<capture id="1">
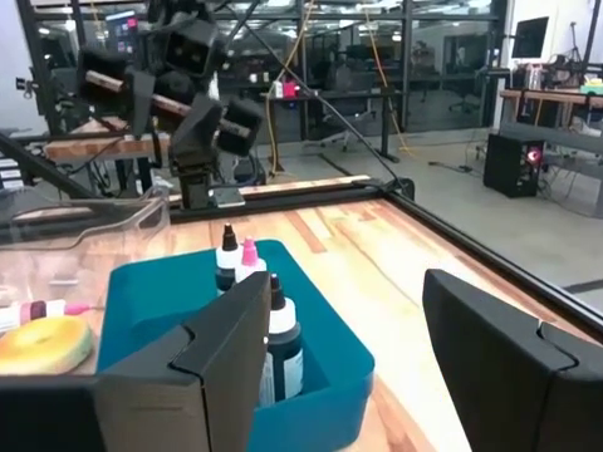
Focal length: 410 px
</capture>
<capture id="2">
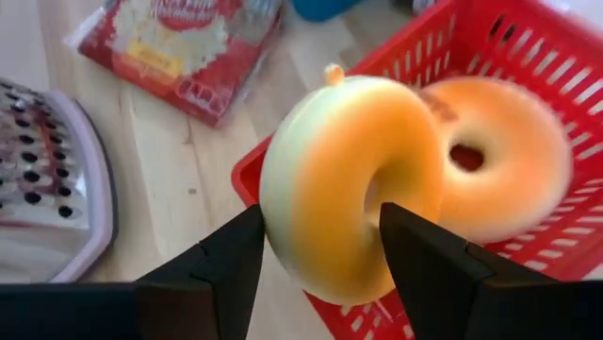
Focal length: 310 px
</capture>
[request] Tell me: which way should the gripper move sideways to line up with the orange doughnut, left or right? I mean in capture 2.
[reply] Right
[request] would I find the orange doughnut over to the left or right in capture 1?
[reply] Left
